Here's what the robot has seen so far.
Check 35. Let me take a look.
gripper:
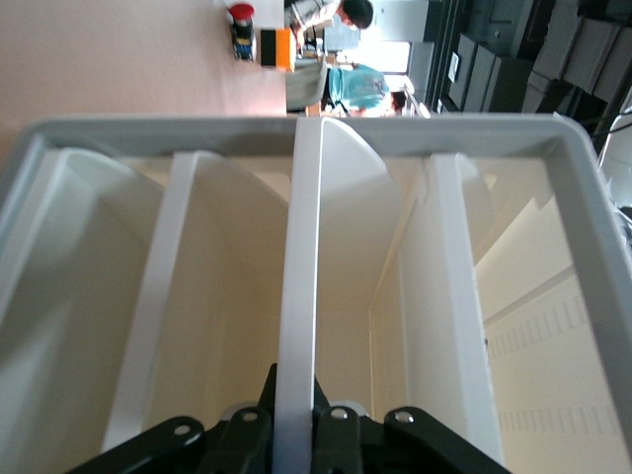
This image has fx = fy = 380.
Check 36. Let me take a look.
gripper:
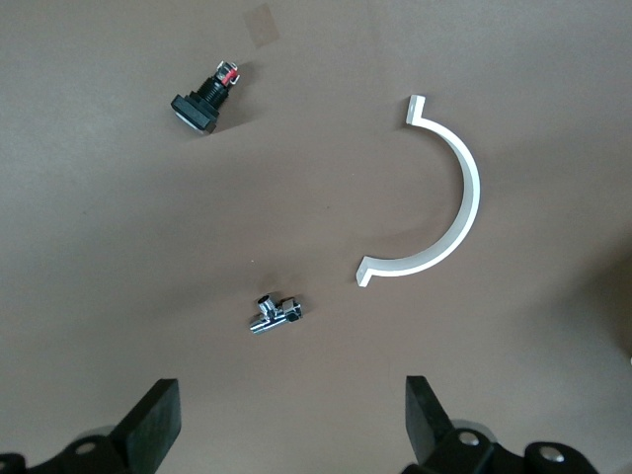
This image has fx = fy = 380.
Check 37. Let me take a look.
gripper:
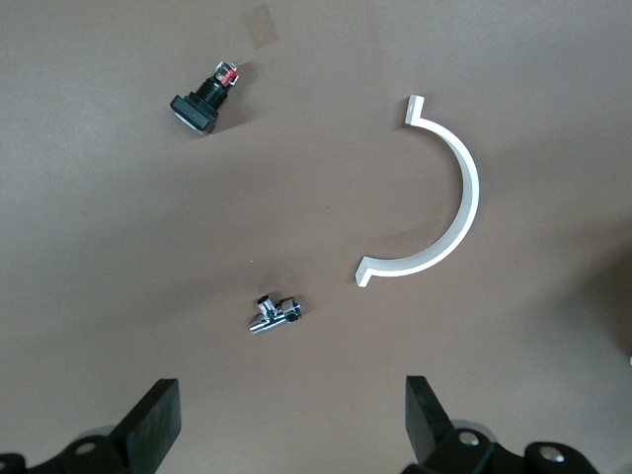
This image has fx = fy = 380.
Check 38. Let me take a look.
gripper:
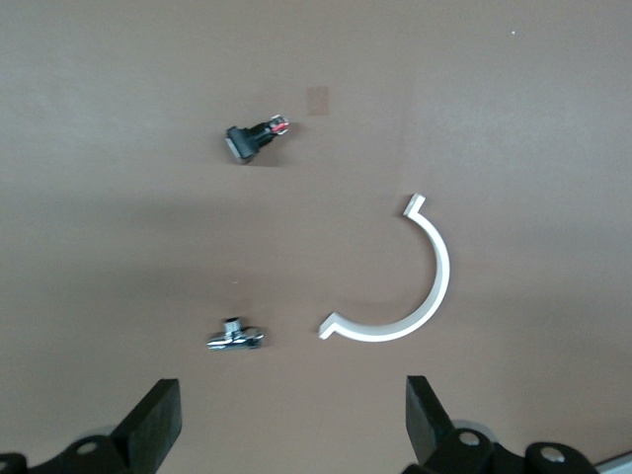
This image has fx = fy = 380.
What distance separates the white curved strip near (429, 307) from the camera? About 17.0 inches.
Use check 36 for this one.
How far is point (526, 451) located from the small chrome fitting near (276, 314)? Around 13.1 inches.
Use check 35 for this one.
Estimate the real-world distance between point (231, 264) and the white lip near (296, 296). I'd say 5.3 inches.
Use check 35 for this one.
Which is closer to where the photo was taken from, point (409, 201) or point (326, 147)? Point (326, 147) is in front.
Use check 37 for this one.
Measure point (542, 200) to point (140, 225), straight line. About 16.2 inches, straight-line.
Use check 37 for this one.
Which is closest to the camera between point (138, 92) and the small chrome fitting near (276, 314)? Going with point (138, 92).
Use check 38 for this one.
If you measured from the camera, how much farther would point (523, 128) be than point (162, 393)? Around 10.7 inches deeper.
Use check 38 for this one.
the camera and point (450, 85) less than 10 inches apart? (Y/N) N.
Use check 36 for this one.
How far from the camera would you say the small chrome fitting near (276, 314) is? Depth: 16.4 inches.
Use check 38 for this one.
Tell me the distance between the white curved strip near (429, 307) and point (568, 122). Straight line: 9.8 inches.
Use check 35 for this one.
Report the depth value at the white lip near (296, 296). Roughly 5.4 inches.
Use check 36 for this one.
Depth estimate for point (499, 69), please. 13.5 inches from the camera.
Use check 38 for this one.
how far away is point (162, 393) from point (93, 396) The distance is about 17.0 inches.
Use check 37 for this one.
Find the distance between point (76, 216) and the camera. Estimated at 15.1 inches.
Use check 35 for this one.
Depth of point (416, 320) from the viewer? 8.3 inches, roughly.
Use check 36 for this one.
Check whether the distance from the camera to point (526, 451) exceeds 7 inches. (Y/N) N.
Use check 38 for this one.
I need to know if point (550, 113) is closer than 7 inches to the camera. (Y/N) N.
